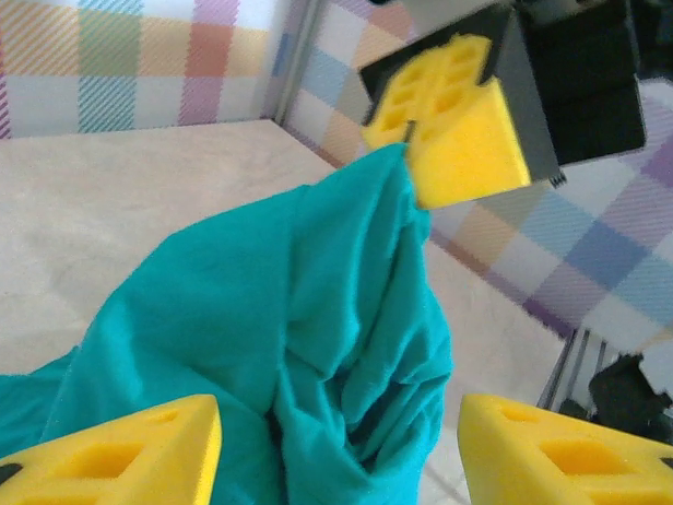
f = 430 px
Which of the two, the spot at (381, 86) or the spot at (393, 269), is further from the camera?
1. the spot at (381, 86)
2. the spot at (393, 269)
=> 1. the spot at (381, 86)
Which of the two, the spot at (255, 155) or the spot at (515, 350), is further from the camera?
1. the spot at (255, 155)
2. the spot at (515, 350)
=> 1. the spot at (255, 155)
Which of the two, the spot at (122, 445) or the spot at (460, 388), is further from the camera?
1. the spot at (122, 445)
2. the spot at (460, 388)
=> 2. the spot at (460, 388)
